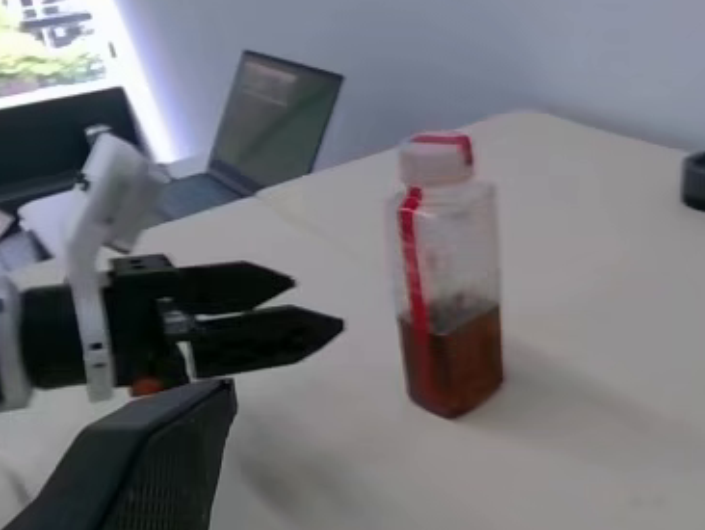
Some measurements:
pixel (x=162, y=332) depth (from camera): 35.2 centimetres.
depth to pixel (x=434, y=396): 42.9 centimetres.
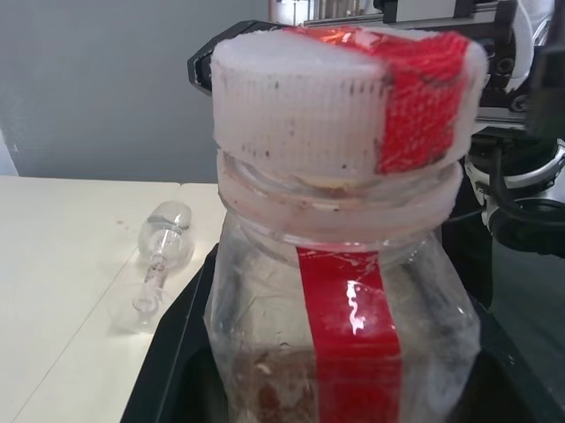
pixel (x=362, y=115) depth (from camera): 6.1 centimetres.
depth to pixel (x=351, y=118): 6.1 centimetres.
